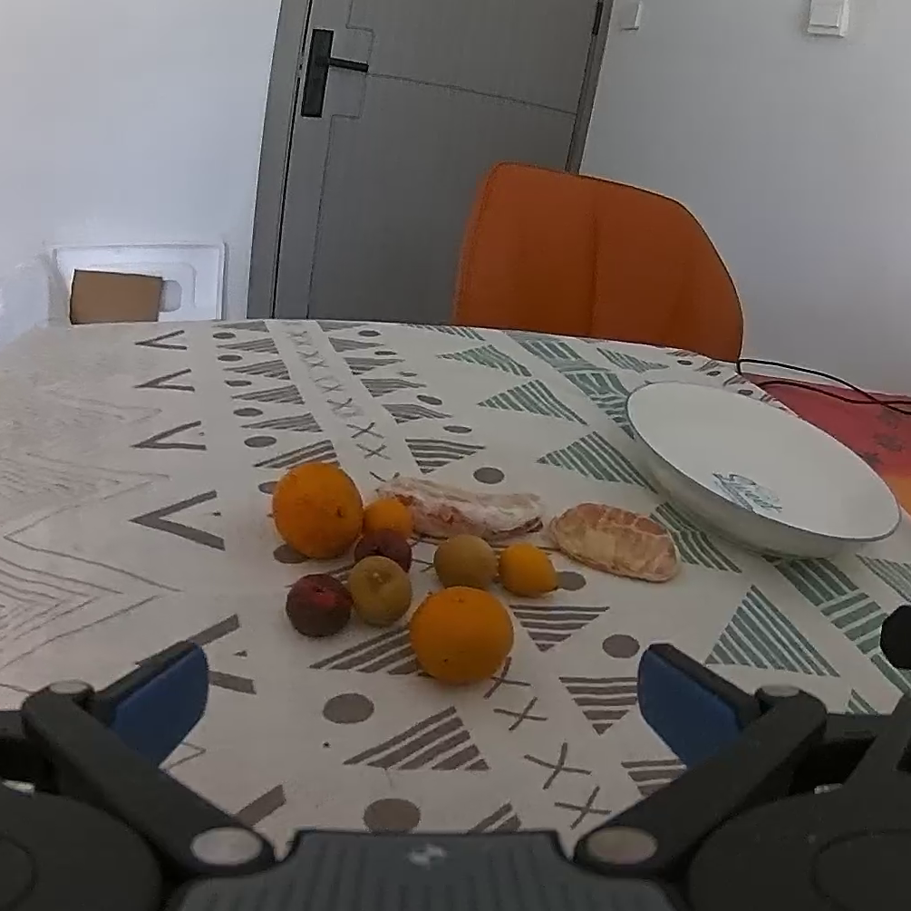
**Measured lengthwise in real life, which is shorter, the orange seen at (460, 630) or the dark red fruit seen at (319, 605)?**
The dark red fruit

**To place the white plate seen at (761, 475) at the orange seen at (460, 630), which direction across the image would it travel, left or right?**
Left

**Locate the orange seen at (460, 630) first; is the dark red fruit seen at (319, 605) on its left or right side in the image?**
Left

**If the robot picked up the orange seen at (460, 630), which way would it have to carry it in the image to reach the white plate seen at (761, 475), down or up?**
Up

**The white plate seen at (761, 475) is where the dark red fruit seen at (319, 605) needs to go. Does it have to move closer to the camera or farther from the camera?**
Farther

